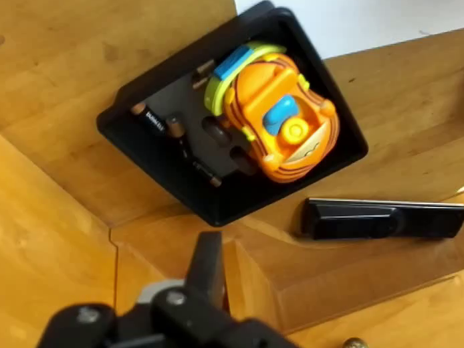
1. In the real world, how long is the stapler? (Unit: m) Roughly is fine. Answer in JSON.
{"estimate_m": 0.19}
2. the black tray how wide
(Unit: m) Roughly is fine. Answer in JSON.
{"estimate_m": 0.17}
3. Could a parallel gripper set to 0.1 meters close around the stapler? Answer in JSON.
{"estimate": true}
